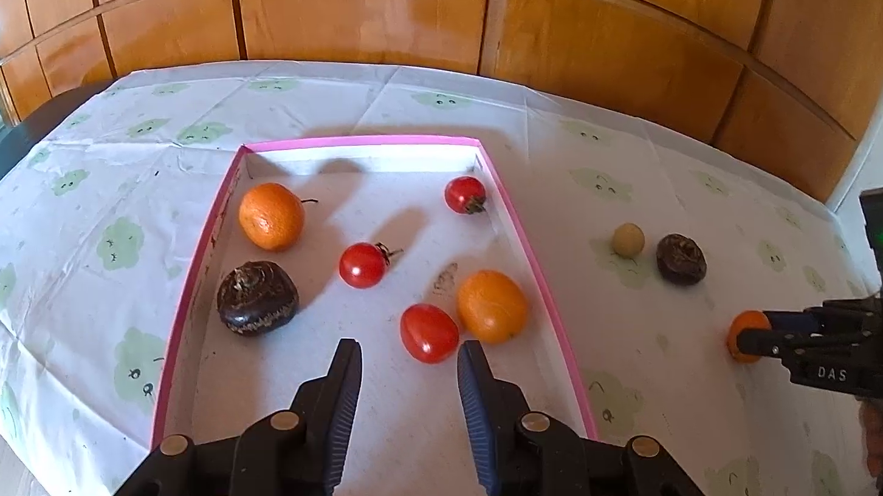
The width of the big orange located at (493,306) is 0.04 m.
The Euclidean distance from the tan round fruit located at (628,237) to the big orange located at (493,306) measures 0.14 m.
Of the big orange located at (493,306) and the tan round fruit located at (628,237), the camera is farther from the tan round fruit.
